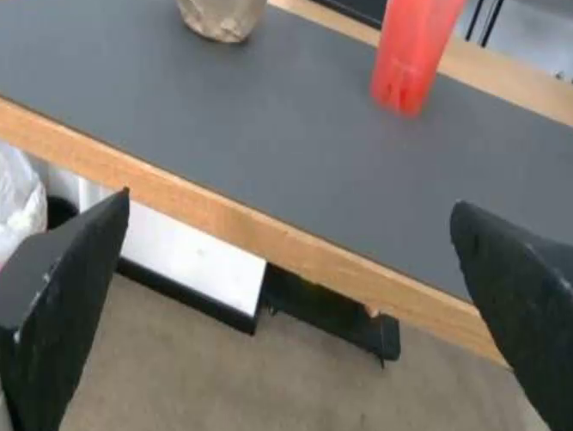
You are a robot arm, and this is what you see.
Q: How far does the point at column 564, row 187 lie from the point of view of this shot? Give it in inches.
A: Roughly 16.8 in
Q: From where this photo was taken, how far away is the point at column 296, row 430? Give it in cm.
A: Roughly 110.1 cm
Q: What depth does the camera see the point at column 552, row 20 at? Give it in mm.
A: Roughly 2911 mm
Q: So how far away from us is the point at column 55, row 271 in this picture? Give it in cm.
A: Roughly 8.7 cm
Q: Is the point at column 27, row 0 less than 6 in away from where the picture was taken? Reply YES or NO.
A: NO
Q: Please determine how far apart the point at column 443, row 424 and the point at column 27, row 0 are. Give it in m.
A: Roughly 1.292 m
